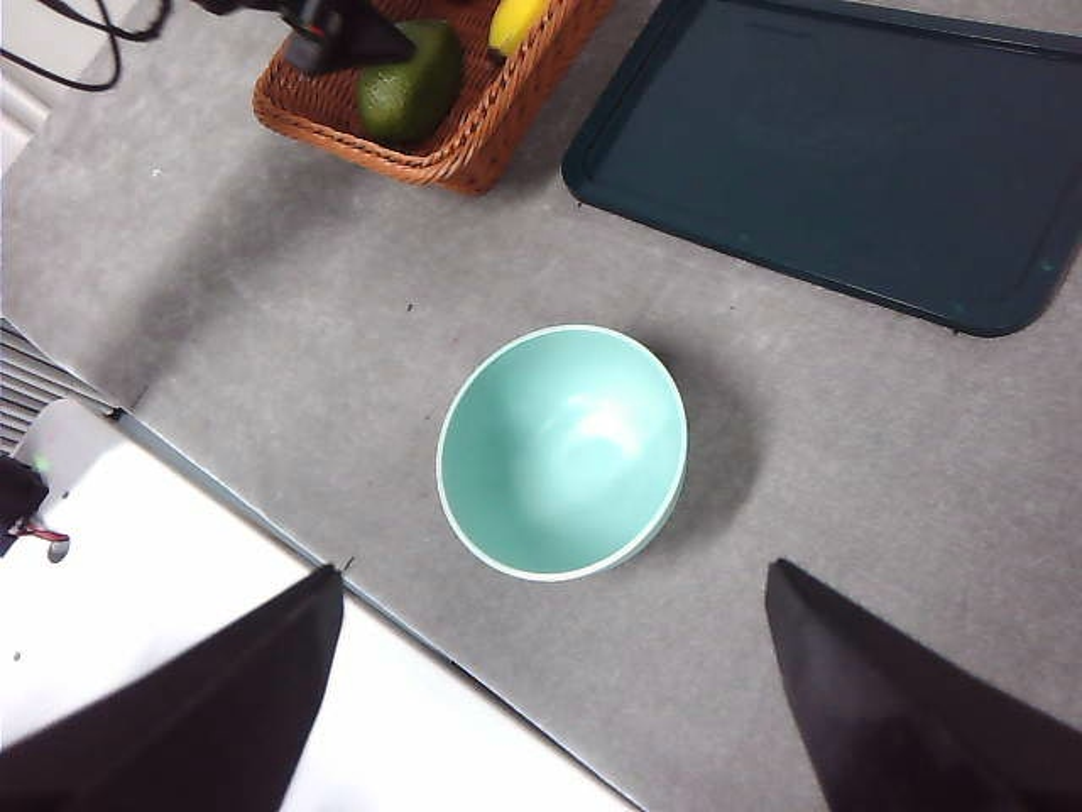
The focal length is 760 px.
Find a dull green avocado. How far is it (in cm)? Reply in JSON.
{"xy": [403, 97], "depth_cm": 46.8}
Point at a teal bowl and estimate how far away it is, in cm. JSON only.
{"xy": [562, 457], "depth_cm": 39.6}
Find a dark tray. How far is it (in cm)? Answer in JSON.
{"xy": [885, 156], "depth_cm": 39.4}
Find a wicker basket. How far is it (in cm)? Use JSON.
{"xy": [524, 85], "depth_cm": 43.7}
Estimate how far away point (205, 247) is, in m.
0.564
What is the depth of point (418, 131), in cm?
48.9
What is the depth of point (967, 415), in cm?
33.7
